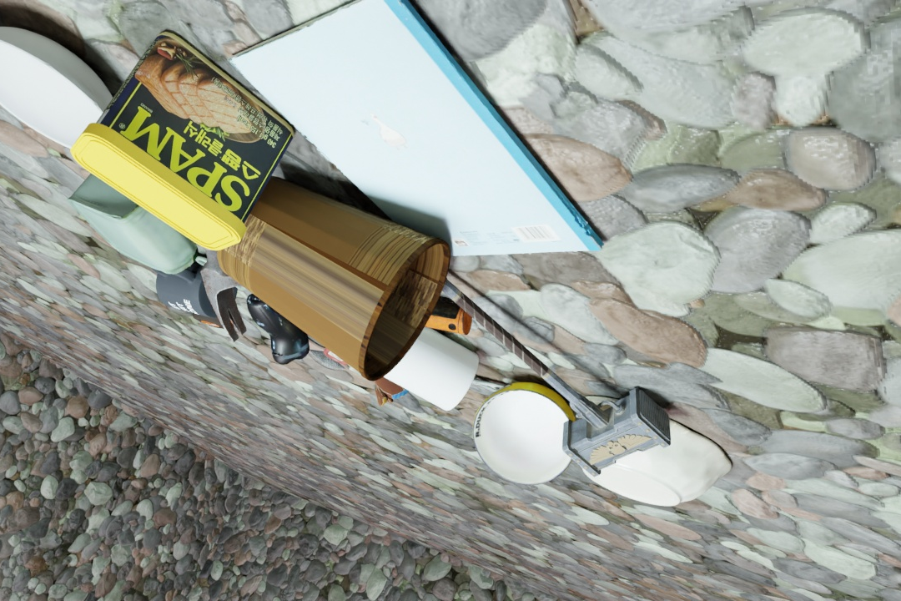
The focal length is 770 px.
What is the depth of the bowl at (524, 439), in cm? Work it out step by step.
Opposite edges: (526, 381), (526, 484)
Real span ≈ 11.9 cm
Span in the image = 484 − 381 = 103 px
Distance = focal length × real span / span in the image = 770 × 11.9 / 103 = 89.0 cm
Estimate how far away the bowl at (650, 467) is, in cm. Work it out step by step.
Opposite edges: (584, 472), (731, 461)
Real span ≈ 16.9 cm
Span in the image = √((731 − 584)² + (472 − 461)²) = 147 px
Distance = focal length × real span / span in the image = 770 × 16.9 / 147 = 88.5 cm
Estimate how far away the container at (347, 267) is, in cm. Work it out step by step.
Opposite edges: (256, 203), (425, 325)
Real span ≈ 18.1 cm
Span in the image = √((425 − 256)² + (325 − 203)²) = 208 px
Distance = focal length × real span / span in the image = 770 × 18.1 / 208 = 67.0 cm
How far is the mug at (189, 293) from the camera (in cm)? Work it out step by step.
Opposite edges: (157, 272), (215, 315)
Real span ≈ 9.1 cm
Span in the image = √((215 − 157)² + (315 − 272)²) = 72 px
Distance = focal length × real span / span in the image = 770 × 9.1 / 72 = 97.3 cm
